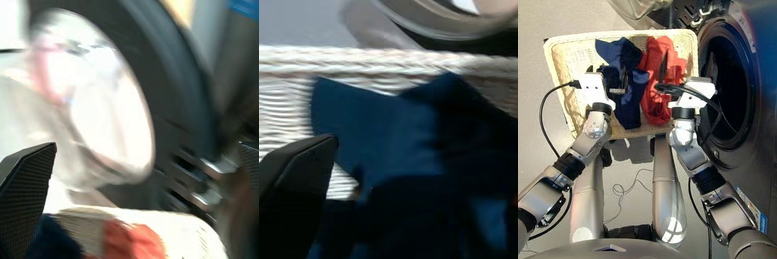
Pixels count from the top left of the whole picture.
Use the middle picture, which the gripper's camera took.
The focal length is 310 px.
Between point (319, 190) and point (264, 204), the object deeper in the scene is point (319, 190).
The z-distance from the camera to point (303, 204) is 3.6 inches.
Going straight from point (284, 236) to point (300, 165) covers 0.7 inches.
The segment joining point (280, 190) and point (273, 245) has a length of 0.5 inches.
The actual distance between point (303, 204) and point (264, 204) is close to 0.7 inches.
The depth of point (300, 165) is 3.5 inches.
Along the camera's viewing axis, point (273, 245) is 3.1 inches out.
